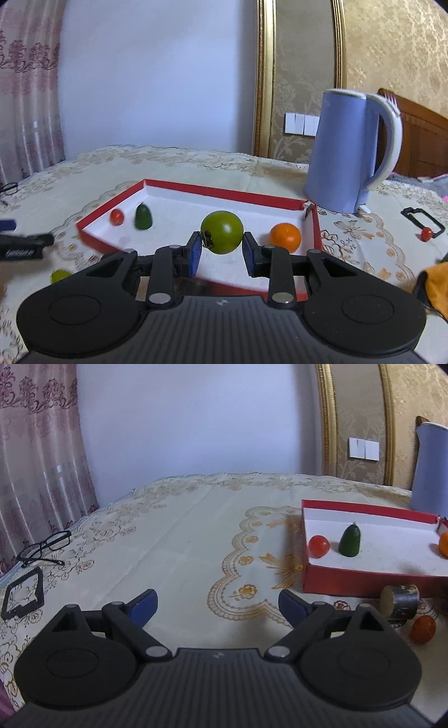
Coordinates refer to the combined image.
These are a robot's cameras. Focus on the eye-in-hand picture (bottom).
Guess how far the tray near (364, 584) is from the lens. That's 16.2 cm.
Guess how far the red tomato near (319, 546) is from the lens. That's 22.9 cm.
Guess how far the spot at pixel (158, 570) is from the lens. That's 25.4 cm.
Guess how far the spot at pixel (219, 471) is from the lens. That's 94.7 cm.
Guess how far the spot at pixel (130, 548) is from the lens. That's 30.7 cm.
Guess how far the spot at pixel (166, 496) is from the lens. That's 53.7 cm.
